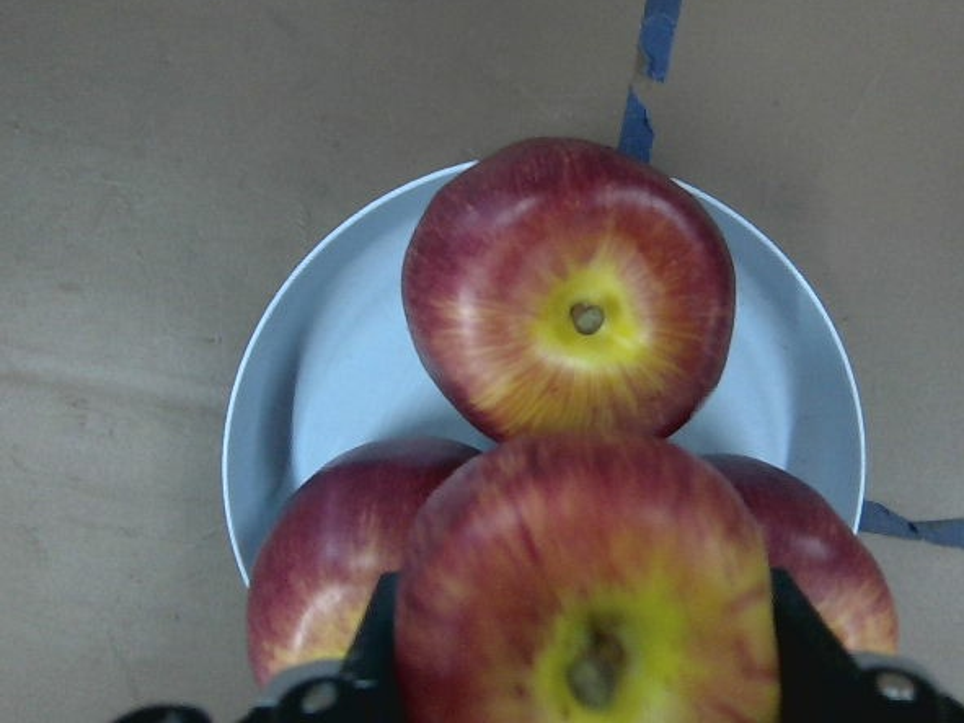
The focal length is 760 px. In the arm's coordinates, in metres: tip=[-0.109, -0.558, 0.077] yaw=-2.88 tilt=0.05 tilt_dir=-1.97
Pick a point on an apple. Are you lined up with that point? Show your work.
Apple: at (588, 609)
Where the gripper would land: (558, 502)
Error right in the picture ≈ -0.003 m
Error up in the picture ≈ 0.020 m (as if seen from straight overhead; perspective puts the point's pixel below the landing spot)
Picture right, in the arm's axes = (cos(yaw), sin(yaw)) = (cos(-2.88), sin(-2.88)) = (-0.966, -0.259)
Picture up, in the arm's axes = (-sin(yaw), cos(yaw)) = (0.259, -0.966)
Move = error right · picture right + error up · picture up = -0.003 · (-0.966, -0.259) + 0.020 · (0.259, -0.966) = (0.008, -0.019) m
Goal = tip + move = (-0.109, -0.558) + (0.008, -0.019) = (-0.101, -0.577) m
Distance to move = √(0.008² + (-0.019)²) = 0.021 m
Lined up (within 0.02 m)? 0.021 ≥ 0.02, so no
